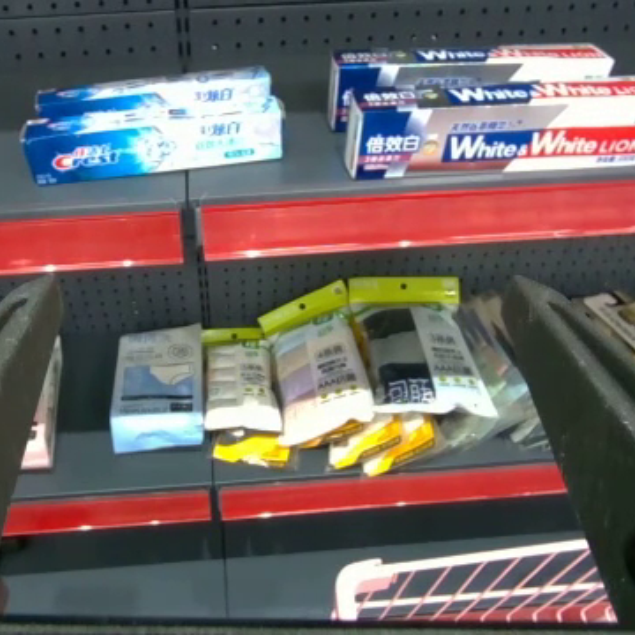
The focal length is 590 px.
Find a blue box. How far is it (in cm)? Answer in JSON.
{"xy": [92, 147], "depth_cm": 44.0}
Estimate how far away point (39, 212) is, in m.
0.427
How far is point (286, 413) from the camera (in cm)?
76.2
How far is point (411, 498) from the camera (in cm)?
74.9
